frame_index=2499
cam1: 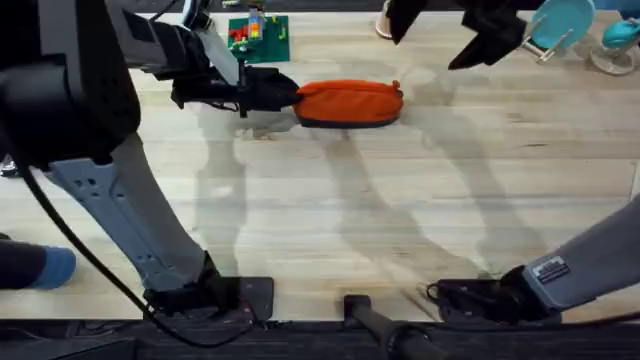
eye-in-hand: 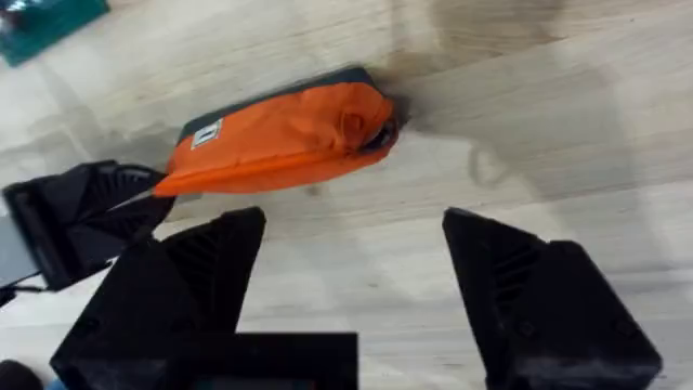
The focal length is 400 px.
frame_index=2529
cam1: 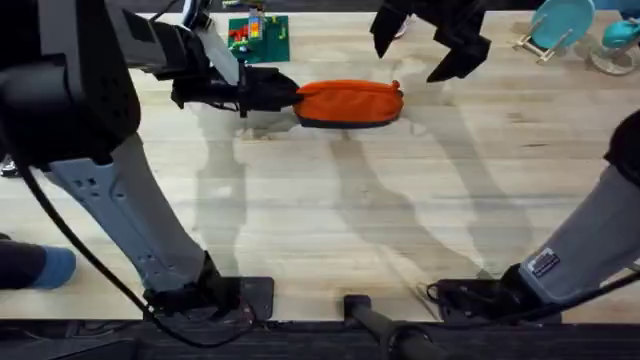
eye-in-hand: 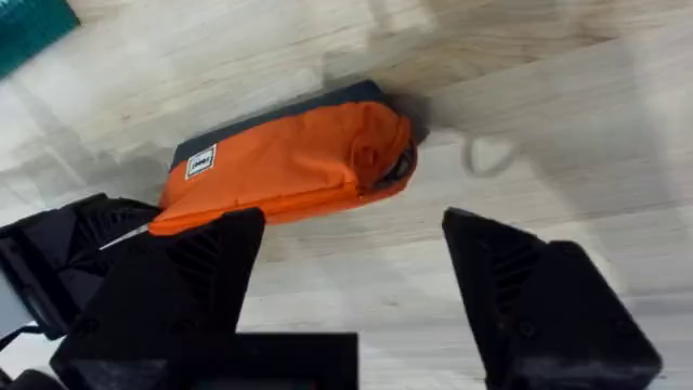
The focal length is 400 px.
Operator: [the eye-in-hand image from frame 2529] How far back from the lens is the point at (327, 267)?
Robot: I'd say 41.6cm.
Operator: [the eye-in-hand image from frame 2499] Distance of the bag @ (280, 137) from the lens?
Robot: The depth is 30.5cm.
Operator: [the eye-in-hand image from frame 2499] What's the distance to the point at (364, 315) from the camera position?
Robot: Around 47.2cm.
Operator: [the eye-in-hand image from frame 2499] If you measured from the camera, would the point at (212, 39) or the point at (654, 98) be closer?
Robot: The point at (654, 98), it seems.
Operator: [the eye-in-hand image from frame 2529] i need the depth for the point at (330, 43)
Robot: Looks like 29.6cm.
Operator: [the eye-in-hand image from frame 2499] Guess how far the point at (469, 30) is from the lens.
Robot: Maybe 31.6cm.
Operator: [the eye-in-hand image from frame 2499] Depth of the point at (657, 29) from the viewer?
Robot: About 28.5cm.
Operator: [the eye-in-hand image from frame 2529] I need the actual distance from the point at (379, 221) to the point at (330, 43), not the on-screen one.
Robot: Close to 16.2cm.
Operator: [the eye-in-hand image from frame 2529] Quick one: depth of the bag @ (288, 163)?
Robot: Somewhere near 26.6cm.
